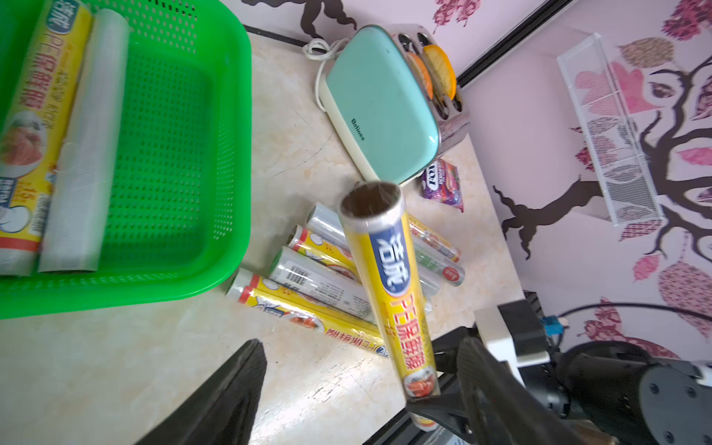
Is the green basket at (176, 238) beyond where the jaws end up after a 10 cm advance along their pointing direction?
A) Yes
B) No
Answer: A
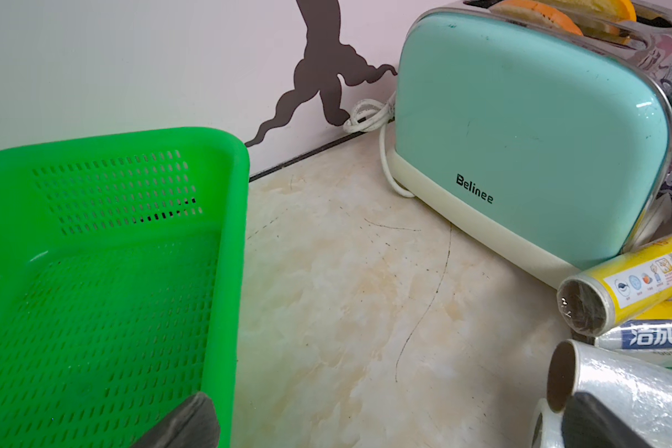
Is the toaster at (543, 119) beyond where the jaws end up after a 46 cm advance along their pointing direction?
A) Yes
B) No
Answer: B
